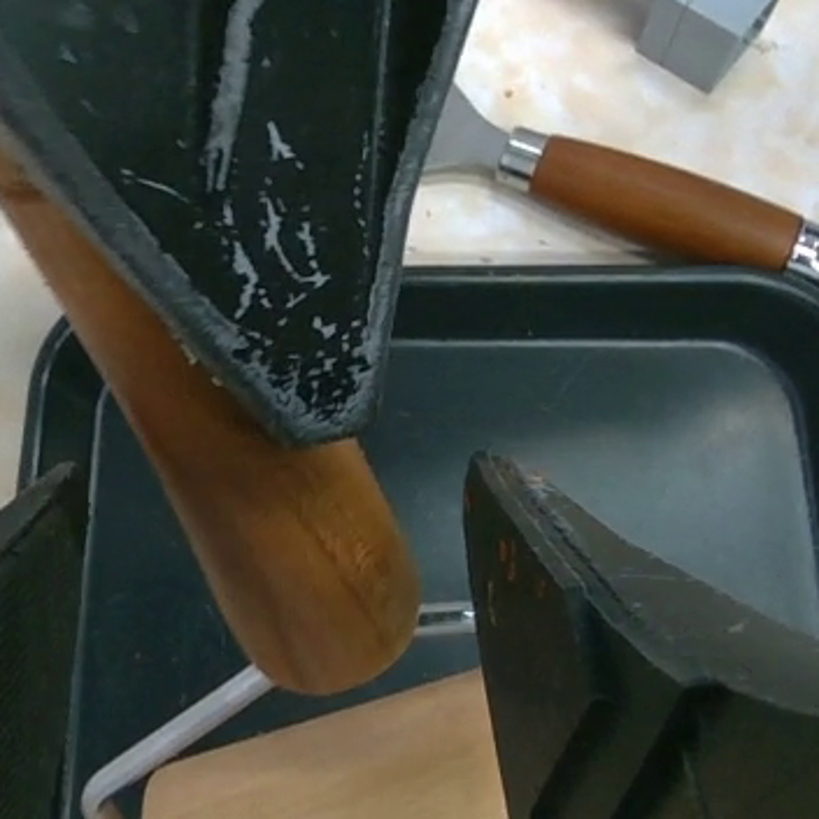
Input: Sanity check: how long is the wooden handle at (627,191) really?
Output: 7.6 cm
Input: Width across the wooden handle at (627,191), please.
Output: 2.3 cm
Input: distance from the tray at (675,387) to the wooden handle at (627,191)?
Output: 6.1 cm
